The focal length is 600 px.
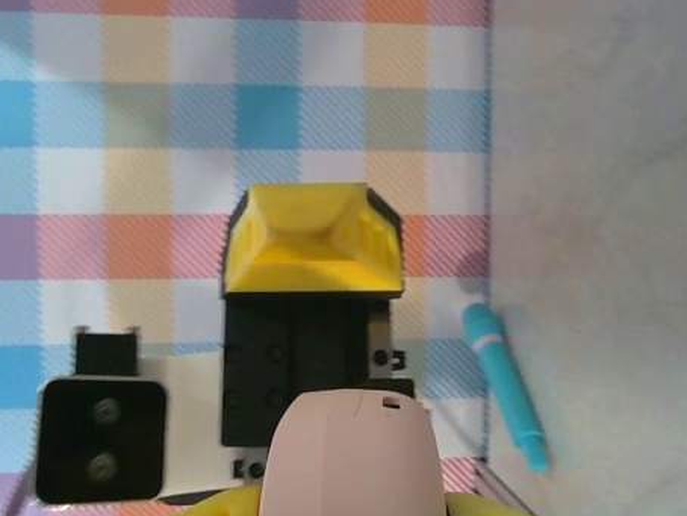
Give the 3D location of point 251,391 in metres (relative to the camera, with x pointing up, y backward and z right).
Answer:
(-0.047, -0.206, -0.032)

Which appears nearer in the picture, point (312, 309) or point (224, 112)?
point (312, 309)

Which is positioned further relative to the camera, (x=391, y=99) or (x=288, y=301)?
(x=391, y=99)

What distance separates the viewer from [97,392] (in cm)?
19.4

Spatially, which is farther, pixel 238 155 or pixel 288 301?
pixel 238 155

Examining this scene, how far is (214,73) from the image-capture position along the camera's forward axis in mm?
819

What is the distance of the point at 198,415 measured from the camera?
21.7 centimetres

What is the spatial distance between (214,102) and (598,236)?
0.533 meters

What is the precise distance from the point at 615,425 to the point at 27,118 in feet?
2.572

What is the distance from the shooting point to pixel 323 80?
0.833 metres

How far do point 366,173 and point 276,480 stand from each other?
2.542 ft

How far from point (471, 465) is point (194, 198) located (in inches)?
21.37

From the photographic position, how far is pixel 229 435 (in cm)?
20.3

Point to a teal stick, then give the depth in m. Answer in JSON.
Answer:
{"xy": [503, 385], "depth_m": 0.665}

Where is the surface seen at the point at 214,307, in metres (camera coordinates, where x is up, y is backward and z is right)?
(-0.069, -0.811, -0.177)

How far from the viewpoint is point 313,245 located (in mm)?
151

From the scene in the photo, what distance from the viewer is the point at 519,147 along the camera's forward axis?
27.39 inches

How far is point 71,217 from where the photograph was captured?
79.7 cm
